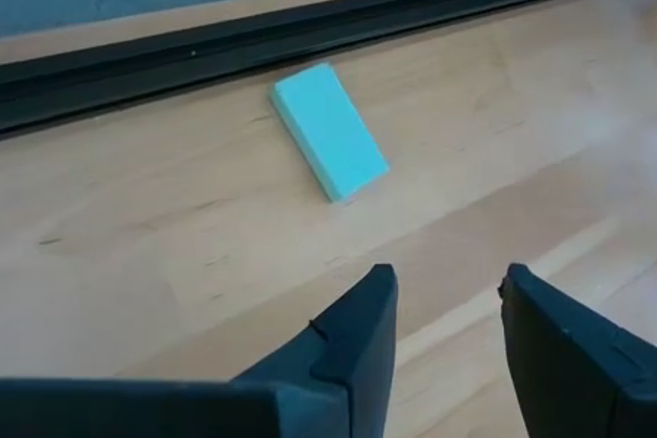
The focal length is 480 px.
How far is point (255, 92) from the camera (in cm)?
22.3
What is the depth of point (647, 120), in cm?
35.3
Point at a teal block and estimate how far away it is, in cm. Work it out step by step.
Pixel: (330, 154)
Edge pixels: (295, 73), (361, 187)
Apparent size = √((361 − 295)² + (187 − 73)²) = 132 px
True size ≈ 6.1 cm
Distance = focal length × true size ÷ apparent size = 480 × 6.1 ÷ 132 = 22.2 cm
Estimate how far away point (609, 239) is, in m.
0.32
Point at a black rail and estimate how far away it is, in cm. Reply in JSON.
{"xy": [369, 16], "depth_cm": 24.0}
